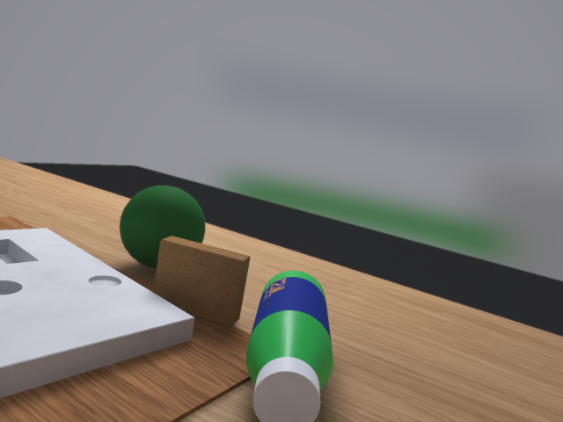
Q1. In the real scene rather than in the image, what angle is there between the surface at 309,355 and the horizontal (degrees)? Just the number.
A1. 36

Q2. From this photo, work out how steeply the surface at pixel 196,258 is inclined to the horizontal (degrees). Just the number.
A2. 90

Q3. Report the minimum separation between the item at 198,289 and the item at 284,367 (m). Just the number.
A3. 0.013

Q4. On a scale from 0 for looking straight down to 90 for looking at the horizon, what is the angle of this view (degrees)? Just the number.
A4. 80

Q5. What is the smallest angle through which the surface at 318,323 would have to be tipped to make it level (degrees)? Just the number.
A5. 33

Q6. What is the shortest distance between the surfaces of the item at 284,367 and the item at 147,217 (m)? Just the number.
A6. 0.094

